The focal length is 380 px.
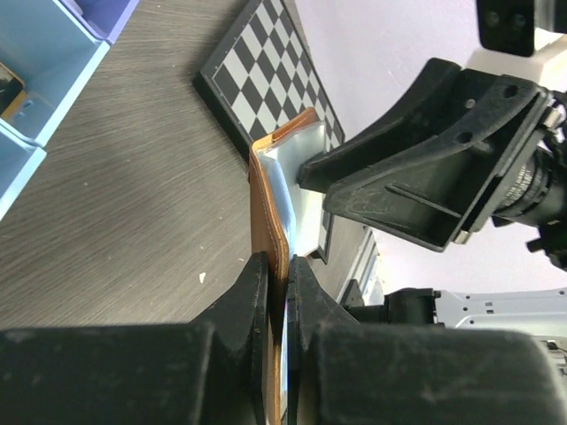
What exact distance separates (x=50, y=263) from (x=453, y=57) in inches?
27.76

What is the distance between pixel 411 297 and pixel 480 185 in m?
0.377

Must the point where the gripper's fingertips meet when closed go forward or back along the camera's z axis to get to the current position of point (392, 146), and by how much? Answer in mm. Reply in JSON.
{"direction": "forward", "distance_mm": 85}

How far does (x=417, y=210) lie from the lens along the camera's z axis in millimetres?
216

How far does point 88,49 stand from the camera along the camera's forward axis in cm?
19.9

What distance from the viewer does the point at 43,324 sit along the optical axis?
218 mm

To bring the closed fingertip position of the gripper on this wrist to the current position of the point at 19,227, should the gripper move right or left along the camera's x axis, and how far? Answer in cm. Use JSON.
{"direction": "left", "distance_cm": 14.7}

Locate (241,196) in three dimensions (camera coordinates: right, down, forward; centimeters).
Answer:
(-4.7, -1.8, 42.7)

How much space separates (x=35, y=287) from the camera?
218 mm

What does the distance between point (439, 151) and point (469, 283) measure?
0.744 m

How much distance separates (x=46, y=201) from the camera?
0.234 m

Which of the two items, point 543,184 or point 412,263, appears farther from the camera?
point 412,263

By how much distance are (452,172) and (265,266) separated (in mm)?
136

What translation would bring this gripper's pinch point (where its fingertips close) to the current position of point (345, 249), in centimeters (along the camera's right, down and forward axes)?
(11.8, 4.9, 55.2)

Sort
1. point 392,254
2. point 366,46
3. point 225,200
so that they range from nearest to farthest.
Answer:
1. point 225,200
2. point 366,46
3. point 392,254

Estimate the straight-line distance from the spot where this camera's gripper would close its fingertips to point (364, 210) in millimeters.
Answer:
75

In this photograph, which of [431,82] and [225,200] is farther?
[225,200]

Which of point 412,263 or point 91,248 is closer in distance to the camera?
point 91,248

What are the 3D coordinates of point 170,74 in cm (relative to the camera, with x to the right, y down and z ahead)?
(-10.6, -13.0, 35.9)

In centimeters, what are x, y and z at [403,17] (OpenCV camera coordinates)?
(21.6, -35.1, 68.4)

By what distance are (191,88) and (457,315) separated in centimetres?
44.1

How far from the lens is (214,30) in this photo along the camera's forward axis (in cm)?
44.2

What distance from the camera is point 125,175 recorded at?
29.1 cm

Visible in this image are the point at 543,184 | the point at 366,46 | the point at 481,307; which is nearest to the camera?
the point at 543,184

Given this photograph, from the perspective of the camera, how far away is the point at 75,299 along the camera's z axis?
0.237 m

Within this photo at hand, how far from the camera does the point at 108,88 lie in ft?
0.958

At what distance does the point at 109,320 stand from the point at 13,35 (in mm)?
178
